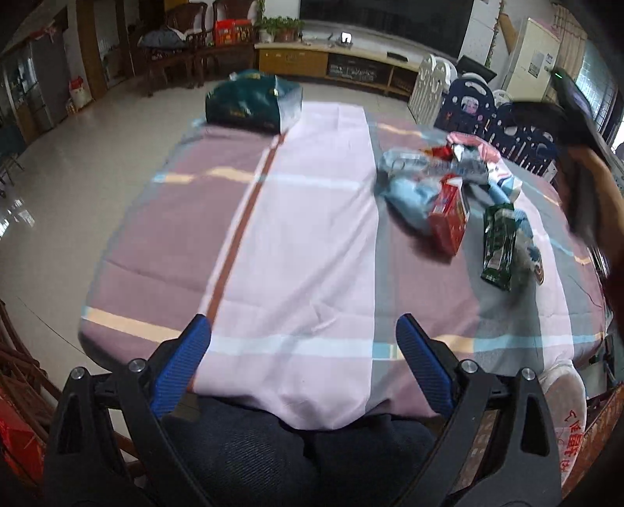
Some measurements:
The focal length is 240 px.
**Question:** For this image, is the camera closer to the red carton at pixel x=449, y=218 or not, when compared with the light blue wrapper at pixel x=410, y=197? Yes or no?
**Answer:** yes

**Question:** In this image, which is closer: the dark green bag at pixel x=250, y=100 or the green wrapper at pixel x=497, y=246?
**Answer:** The green wrapper is nearer the lens.

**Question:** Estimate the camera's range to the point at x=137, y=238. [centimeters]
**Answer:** 22.6 cm or so.

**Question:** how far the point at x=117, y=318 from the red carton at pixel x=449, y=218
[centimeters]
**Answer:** Straight line: 34.7 cm.

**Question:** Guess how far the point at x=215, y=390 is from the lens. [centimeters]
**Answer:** Close to 15.1 cm.

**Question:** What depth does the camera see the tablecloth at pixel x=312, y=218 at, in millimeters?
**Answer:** About 258 mm.

